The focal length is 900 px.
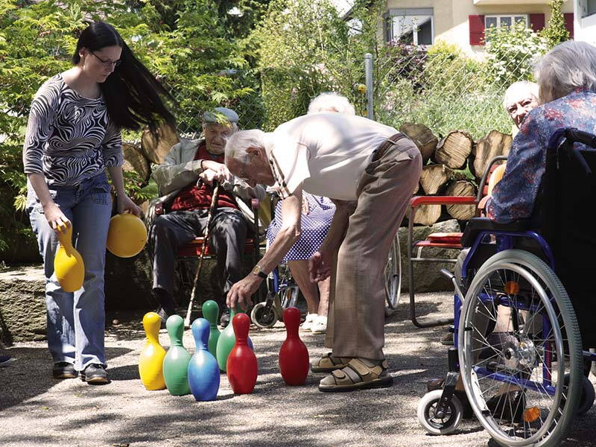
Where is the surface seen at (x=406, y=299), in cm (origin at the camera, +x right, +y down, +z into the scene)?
(82, 58, 680)

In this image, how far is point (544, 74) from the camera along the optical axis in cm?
291

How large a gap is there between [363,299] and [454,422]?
884mm

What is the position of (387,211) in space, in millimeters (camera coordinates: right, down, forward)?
(371, -51, 3761)

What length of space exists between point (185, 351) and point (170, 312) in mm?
1975

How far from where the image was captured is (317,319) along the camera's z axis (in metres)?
5.55

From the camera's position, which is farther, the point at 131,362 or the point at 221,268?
the point at 221,268

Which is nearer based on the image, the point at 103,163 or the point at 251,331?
the point at 103,163

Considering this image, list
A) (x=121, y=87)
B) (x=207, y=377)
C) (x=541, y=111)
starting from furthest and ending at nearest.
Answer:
(x=121, y=87) > (x=207, y=377) > (x=541, y=111)

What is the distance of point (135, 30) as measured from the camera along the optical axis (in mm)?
5811

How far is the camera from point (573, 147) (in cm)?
259

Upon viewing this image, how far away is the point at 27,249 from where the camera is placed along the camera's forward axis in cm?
613

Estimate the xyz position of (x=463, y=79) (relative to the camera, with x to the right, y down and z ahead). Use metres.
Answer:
(1.66, -1.45, 9.05)

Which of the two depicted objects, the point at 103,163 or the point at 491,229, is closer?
the point at 491,229

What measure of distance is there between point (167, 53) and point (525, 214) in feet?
12.7

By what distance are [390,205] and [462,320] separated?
913mm

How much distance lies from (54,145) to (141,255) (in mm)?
2368

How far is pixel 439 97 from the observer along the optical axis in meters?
8.87

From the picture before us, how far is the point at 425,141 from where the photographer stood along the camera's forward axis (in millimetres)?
7130

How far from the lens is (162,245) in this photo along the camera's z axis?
583cm

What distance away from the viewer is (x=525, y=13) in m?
27.6

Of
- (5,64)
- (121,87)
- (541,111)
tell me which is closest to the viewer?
(541,111)

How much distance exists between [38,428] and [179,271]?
322cm
